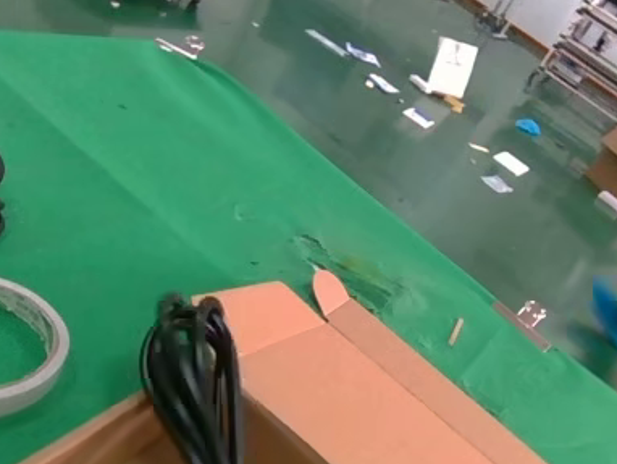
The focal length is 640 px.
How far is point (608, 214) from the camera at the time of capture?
11.815ft

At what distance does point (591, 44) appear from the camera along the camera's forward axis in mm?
5816

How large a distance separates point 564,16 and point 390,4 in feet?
7.058

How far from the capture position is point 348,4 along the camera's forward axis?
4521 millimetres

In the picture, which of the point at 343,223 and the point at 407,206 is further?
the point at 407,206

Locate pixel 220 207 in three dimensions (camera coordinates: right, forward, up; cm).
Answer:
(-7.7, 57.3, 2.1)

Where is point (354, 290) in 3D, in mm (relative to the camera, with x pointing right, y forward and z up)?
(41, 562, -52)

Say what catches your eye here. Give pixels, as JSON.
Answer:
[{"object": "cable", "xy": [202, 406]}]

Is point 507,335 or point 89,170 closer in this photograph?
point 89,170

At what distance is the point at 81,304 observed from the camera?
41.4 centimetres

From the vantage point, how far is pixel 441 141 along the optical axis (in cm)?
325.8

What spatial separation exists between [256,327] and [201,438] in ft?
0.414

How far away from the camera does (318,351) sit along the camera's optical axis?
450 mm

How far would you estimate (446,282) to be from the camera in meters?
0.649

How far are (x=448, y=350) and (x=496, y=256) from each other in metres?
2.018

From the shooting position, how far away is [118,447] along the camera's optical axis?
1.044 feet

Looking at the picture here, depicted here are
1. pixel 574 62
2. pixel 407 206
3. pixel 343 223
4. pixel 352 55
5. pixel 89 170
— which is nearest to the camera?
pixel 89 170

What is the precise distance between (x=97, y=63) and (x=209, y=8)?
2.678m
